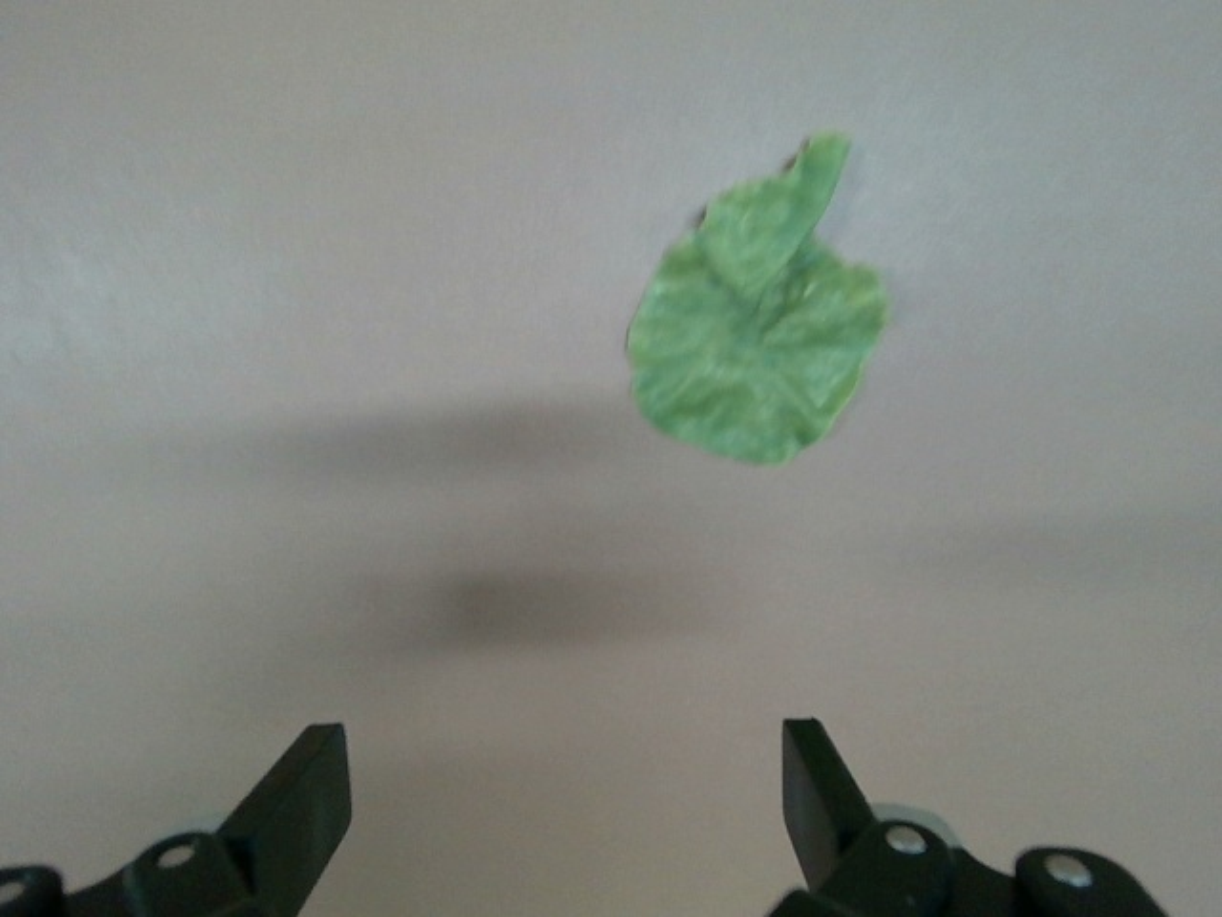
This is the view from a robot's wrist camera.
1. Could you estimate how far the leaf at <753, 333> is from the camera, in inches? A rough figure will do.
13
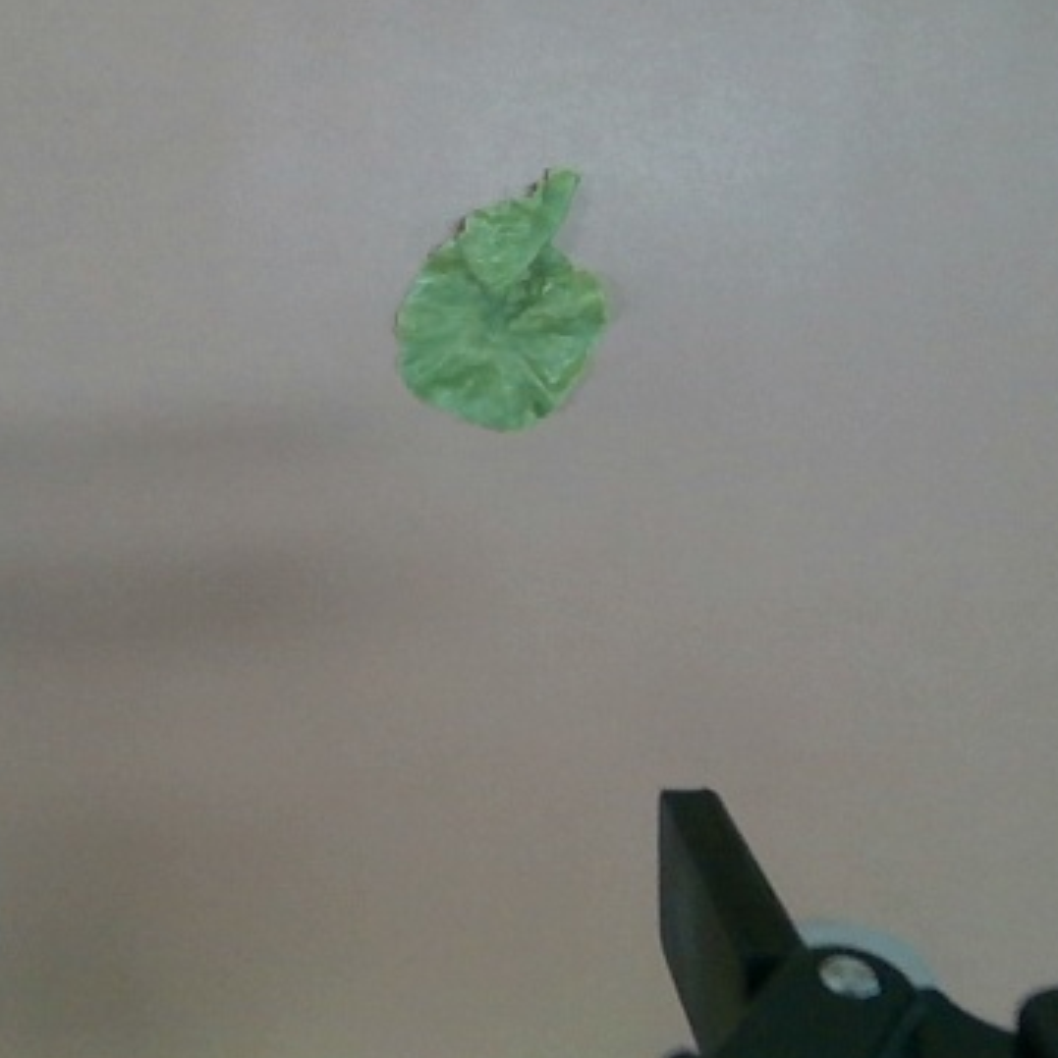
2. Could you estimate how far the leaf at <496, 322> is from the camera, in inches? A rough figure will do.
24
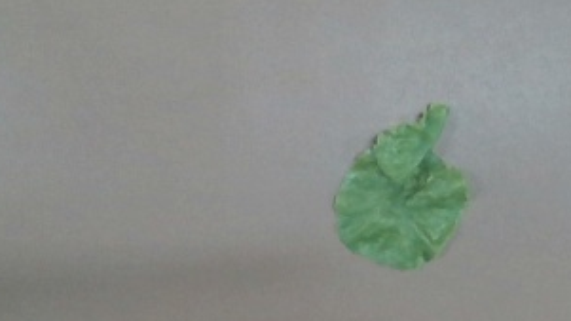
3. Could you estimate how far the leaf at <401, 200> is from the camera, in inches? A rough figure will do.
25
